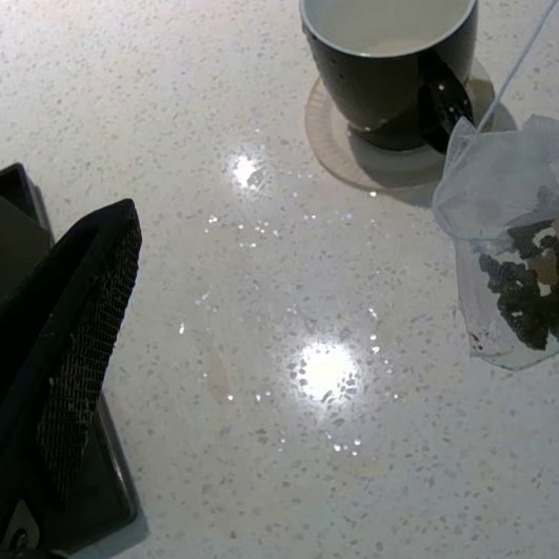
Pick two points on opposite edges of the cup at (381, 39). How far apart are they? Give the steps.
Actual span ~ 8.4 cm
Opposite edges: (306, 38), (474, 42)
Span in the image = sqrt((474 - 306)**2 + (42 - 38)**2) = 168 px
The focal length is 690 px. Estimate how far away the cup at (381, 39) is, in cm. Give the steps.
Distance from the camera = focal length * actual span / span in the image = 690 * 8.4 / 168 = 34.5 cm
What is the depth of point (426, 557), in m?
0.313
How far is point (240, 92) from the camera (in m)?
0.457
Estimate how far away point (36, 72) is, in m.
0.493
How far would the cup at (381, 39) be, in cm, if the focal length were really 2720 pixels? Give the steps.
Distance from the camera = focal length * actual span / span in the image = 2720 * 8.4 / 168 = 136.0 cm
